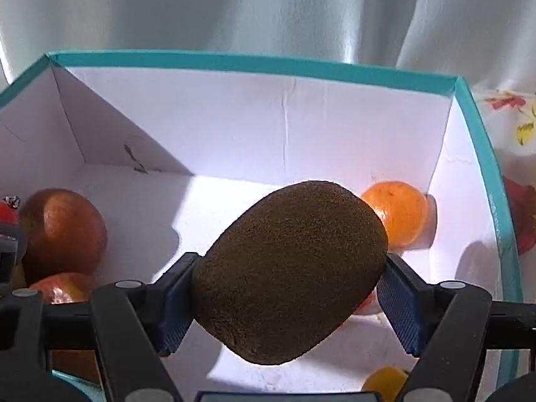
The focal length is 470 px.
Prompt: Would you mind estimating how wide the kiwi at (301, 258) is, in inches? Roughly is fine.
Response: Probably around 2 in.

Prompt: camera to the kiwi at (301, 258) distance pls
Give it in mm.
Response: 118 mm from the camera.

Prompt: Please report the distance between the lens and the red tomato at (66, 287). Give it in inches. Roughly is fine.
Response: 9 in, roughly.

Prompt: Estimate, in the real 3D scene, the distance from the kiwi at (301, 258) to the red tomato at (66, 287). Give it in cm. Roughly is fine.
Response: About 17 cm, straight-line.

